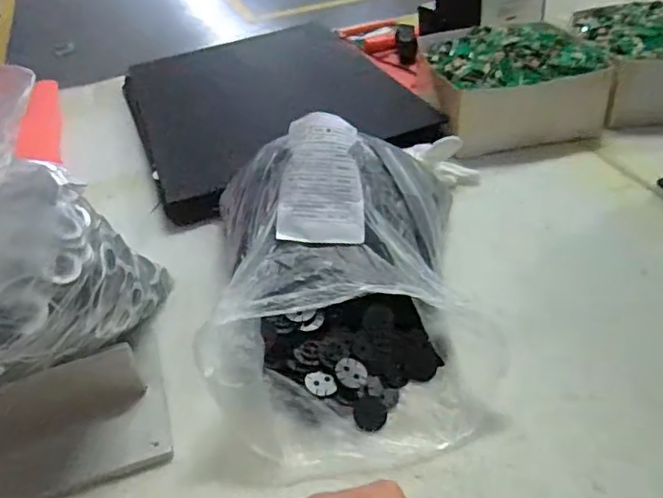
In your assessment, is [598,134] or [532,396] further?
[598,134]

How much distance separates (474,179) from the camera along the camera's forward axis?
2.277 ft

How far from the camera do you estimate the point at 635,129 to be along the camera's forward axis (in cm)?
74.9

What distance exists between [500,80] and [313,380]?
1.484ft

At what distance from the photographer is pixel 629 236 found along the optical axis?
1.879 ft

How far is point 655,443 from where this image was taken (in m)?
0.42

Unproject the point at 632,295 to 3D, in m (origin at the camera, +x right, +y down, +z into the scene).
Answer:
(0.268, 0.042, 0.516)

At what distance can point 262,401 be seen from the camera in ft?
1.46

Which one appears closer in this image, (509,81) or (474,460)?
(474,460)

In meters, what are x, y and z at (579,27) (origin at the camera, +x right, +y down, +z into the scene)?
(0.360, -0.321, 0.841)

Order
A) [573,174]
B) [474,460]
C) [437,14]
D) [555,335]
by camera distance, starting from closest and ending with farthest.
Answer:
1. [474,460]
2. [555,335]
3. [573,174]
4. [437,14]

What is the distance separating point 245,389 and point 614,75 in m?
0.58

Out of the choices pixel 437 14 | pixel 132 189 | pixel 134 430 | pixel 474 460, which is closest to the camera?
pixel 474 460

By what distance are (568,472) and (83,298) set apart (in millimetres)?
355

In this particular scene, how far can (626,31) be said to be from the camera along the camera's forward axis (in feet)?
2.59

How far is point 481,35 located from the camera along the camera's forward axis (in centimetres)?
82.0

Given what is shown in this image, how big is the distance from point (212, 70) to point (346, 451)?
2.518ft

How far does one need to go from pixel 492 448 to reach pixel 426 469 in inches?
1.99

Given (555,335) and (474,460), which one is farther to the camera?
(555,335)

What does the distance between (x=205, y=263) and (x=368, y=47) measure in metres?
0.60

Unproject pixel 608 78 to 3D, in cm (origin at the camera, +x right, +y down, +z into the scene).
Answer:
(33.3, -20.4, 69.3)

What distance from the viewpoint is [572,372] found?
1.527ft

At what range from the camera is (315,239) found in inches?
18.72
